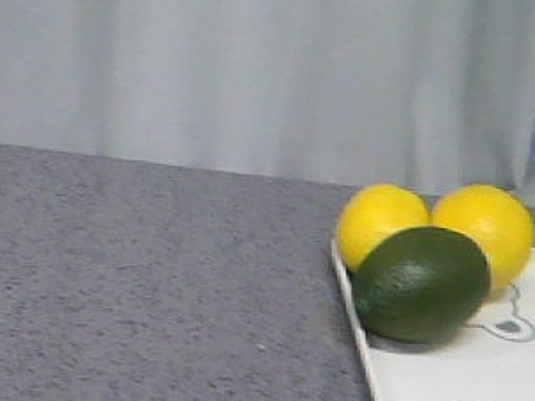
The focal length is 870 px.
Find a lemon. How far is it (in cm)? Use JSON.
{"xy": [484, 212], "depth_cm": 55.0}
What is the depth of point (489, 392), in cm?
48.8
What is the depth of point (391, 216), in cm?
55.2
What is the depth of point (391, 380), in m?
0.487
